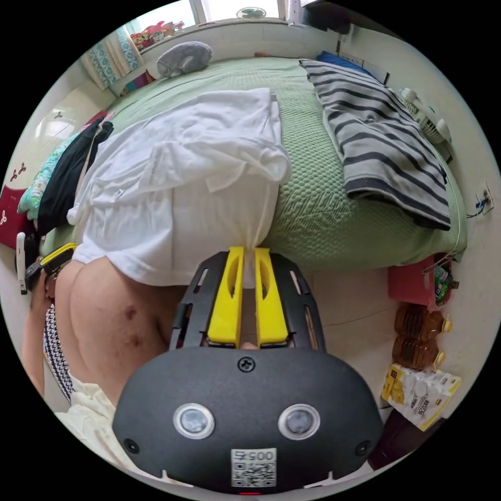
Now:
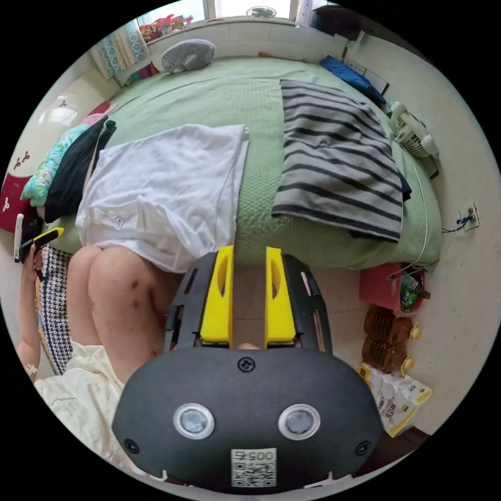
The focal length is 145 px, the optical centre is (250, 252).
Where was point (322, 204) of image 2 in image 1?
[398, 183]
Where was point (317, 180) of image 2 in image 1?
[389, 152]
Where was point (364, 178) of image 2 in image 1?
[418, 157]
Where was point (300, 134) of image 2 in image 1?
[345, 107]
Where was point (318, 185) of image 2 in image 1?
[391, 158]
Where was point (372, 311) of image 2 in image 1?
[402, 310]
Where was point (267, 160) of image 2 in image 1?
[310, 134]
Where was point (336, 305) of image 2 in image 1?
[368, 308]
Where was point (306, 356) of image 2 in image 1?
on the gripper
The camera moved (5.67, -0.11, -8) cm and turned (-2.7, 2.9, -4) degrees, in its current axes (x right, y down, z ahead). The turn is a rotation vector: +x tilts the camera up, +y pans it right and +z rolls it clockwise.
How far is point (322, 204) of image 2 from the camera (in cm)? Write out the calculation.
Same point in image 1: (398, 183)
Lens distortion: too large to triangulate
Estimated depth: about 17.7 cm
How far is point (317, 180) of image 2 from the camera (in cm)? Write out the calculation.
Same point in image 1: (389, 152)
Lens distortion: too large to triangulate
Estimated depth: about 16.8 cm
